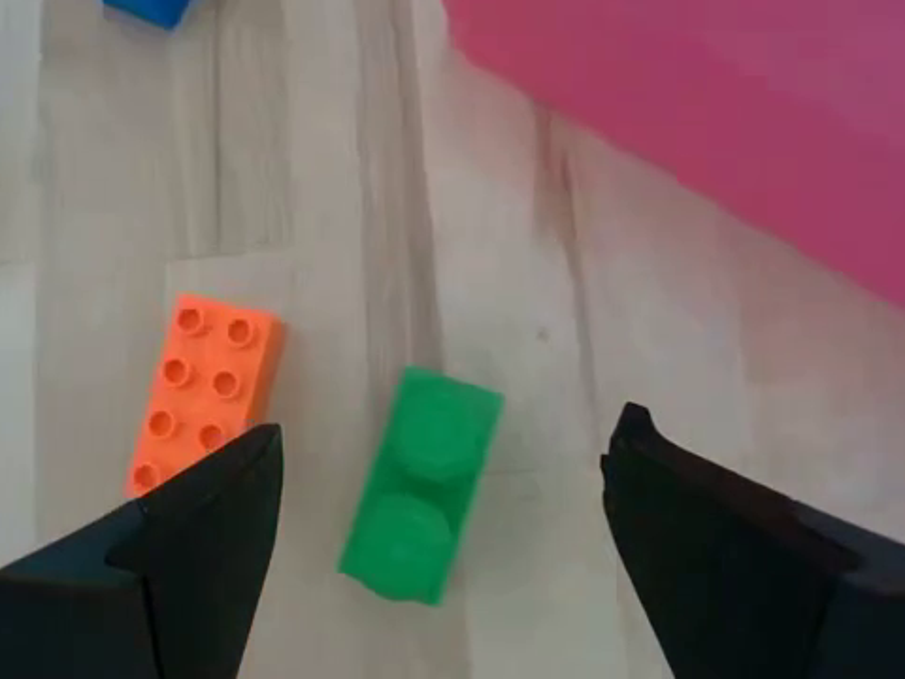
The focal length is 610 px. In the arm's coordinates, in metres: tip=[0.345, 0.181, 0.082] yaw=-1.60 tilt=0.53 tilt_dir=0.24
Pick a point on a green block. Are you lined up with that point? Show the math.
Green block: pixel (421, 485)
Going straight down, the gripper lands at: (448, 442)
Error right in the picture ~ -0.007 m
Error up in the picture ~ -0.011 m
Picture right, in the arm's axes = (cos(yaw), sin(yaw)) = (cos(-1.60), sin(-1.60)) = (-0.029, -1.000)
Picture up, in the arm's axes = (-sin(yaw), cos(yaw)) = (1.000, -0.029)
Move = error right * picture right + error up * picture up = -0.007 * (-0.029, -1.000) + (-0.011) * (1.000, -0.029) = (-0.011, 0.007) m
New position = tip + move = (0.345, 0.181) + (-0.011, 0.007) = (0.334, 0.188) m
Length of the move = sqrt((-0.011)**2 + 0.007**2) = 0.013 m
Lined up (within 0.02 m)? 0.013 < 0.02, so yes
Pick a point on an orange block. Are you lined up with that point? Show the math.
Orange block: pixel (204, 395)
Going straight down, the gripper lands at: (448, 442)
Error right in the picture ~ -0.073 m
Error up in the picture ~ 0.014 m
Picture right, in the arm's axes = (cos(yaw), sin(yaw)) = (cos(-1.60), sin(-1.60)) = (-0.029, -1.000)
Picture up, in the arm's axes = (-sin(yaw), cos(yaw)) = (1.000, -0.029)
Move = error right * picture right + error up * picture up = -0.073 * (-0.029, -1.000) + 0.014 * (1.000, -0.029) = (0.016, 0.073) m
New position = tip + move = (0.345, 0.181) + (0.016, 0.073) = (0.361, 0.254) m
Length of the move = sqrt(0.016**2 + 0.073**2) = 0.075 m
Lined up (within 0.02 m)? 0.075 >= 0.02, so no
